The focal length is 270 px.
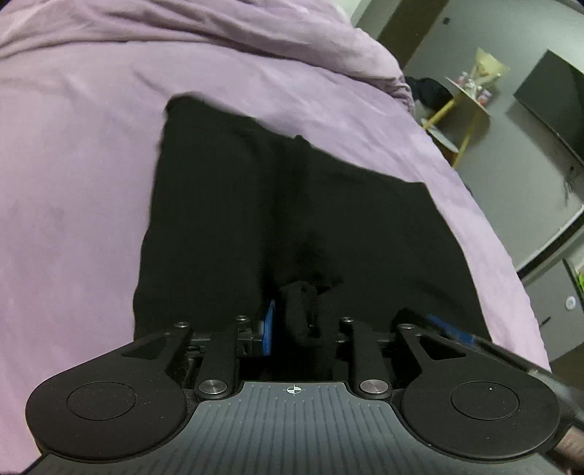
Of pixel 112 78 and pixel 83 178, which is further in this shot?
pixel 112 78

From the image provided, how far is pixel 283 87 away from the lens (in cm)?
41.4

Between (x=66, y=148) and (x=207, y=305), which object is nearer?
(x=207, y=305)

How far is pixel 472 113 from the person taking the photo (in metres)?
1.560

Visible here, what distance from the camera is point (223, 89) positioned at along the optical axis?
1.105ft

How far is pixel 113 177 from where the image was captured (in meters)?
0.184

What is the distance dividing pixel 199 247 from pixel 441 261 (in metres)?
0.236

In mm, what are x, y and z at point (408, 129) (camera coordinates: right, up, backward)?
(265, 253, -541)

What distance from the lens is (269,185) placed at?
0.219 meters

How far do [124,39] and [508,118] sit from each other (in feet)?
7.081

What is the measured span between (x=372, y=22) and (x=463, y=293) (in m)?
3.804

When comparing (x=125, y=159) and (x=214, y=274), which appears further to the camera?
(x=125, y=159)

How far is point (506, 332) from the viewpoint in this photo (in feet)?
0.848

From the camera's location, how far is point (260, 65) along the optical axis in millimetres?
454

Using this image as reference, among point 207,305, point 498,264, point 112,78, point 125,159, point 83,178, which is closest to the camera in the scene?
point 207,305

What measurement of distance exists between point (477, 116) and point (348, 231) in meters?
2.032

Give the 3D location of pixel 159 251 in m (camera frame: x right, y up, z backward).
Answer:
(-0.083, -0.006, -0.156)

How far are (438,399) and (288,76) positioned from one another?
0.555 meters

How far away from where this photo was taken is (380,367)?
0.069m

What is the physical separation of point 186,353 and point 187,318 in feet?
0.185

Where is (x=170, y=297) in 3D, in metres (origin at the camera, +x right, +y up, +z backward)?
(-0.068, -0.031, -0.139)

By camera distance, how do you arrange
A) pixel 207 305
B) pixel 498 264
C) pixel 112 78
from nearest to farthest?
1. pixel 207 305
2. pixel 112 78
3. pixel 498 264

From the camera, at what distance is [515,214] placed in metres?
1.323
